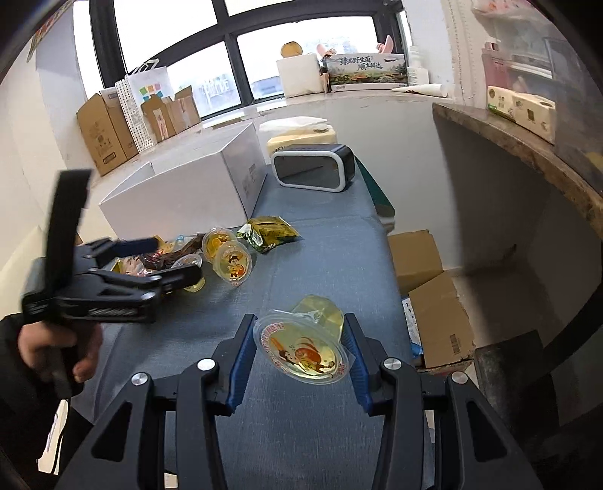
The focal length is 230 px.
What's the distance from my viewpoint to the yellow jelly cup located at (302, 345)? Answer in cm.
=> 9.5cm
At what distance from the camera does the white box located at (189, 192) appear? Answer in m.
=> 0.296m
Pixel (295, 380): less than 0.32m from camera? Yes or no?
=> yes
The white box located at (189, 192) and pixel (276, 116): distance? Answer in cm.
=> 36.3cm
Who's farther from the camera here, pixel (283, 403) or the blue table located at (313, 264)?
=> the blue table located at (313, 264)
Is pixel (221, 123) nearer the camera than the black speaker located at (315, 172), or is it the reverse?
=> the black speaker located at (315, 172)
